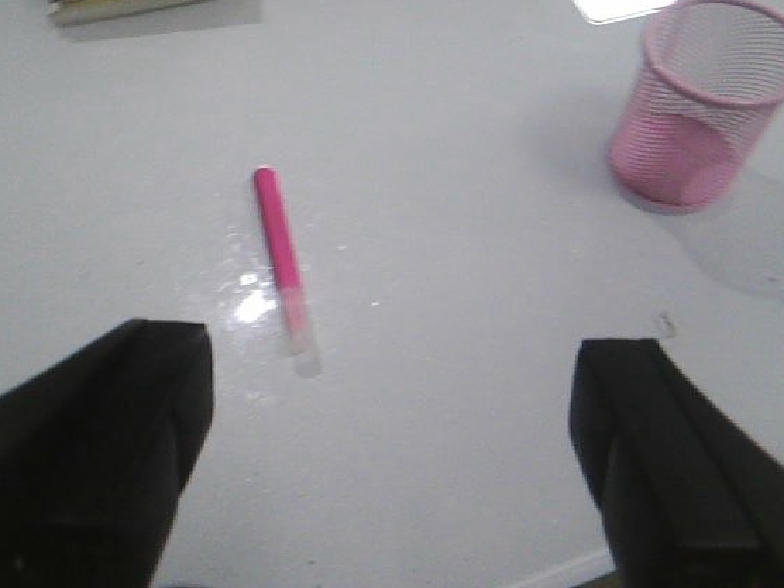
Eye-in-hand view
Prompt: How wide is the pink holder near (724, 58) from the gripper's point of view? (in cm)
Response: ~7.5 cm

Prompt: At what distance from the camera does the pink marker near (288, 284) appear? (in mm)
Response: ~403 mm

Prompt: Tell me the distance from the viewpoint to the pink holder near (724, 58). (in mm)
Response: ~421 mm

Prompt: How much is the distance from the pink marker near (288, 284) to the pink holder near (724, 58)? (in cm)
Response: ~29.4 cm

